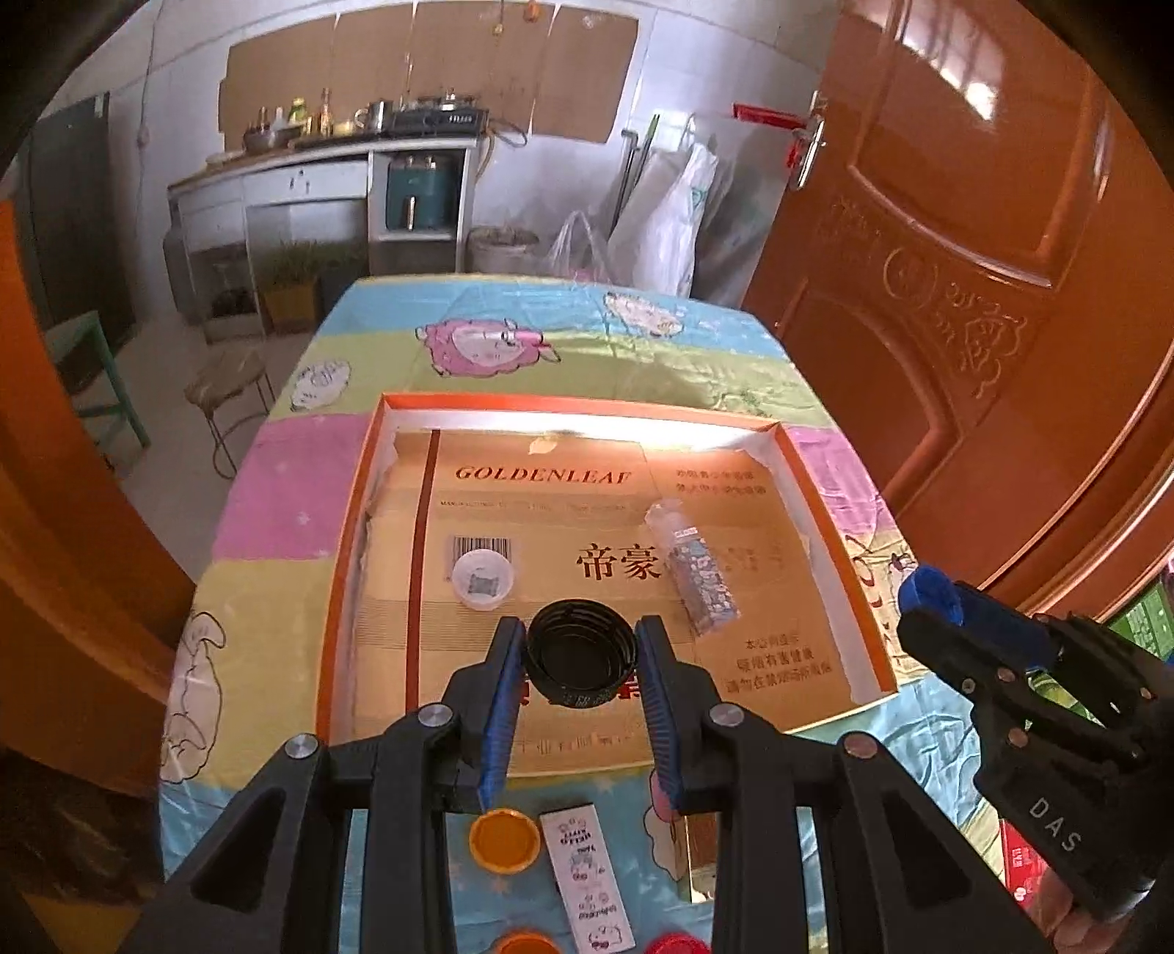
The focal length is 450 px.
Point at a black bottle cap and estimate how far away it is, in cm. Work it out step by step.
Pixel: (580, 647)
Edge pixels: (575, 708), (584, 599)
Size in the image = √((584 - 575)² + (708 - 599)²) = 109 px
Physical size ≈ 3.0 cm
Distance = focal length · physical size / size in the image = 450 · 3.0 / 109 = 12.4 cm
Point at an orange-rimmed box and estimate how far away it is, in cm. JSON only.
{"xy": [393, 643], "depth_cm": 20.2}
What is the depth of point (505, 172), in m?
1.44
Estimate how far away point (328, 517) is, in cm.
24.1
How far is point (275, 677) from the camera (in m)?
0.18
